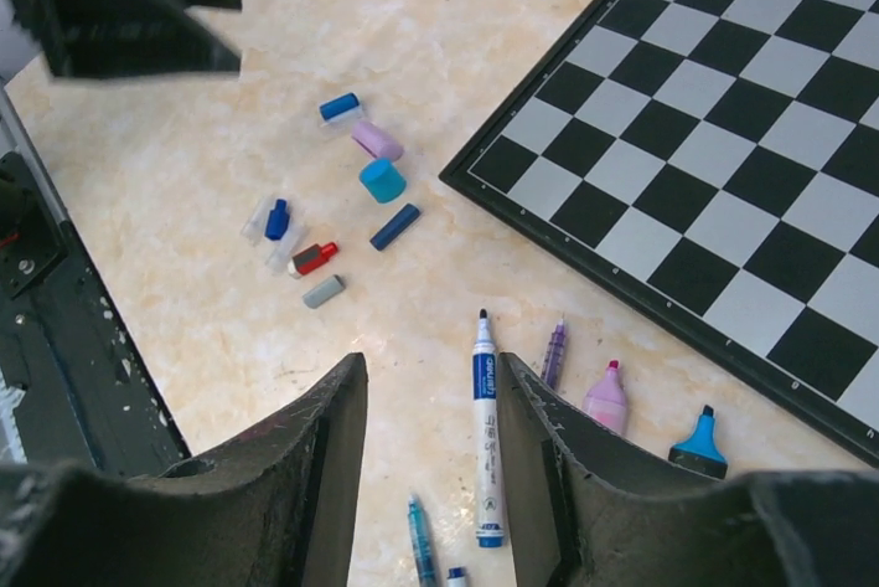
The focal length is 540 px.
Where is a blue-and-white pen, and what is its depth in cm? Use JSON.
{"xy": [484, 354], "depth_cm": 32.7}
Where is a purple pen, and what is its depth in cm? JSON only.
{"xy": [553, 351], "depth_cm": 32.1}
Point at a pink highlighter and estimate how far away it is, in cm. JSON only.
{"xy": [605, 406], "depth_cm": 29.5}
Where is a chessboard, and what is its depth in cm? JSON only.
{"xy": [722, 152], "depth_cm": 31.6}
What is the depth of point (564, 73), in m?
0.374
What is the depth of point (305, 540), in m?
0.078
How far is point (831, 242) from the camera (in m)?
0.279
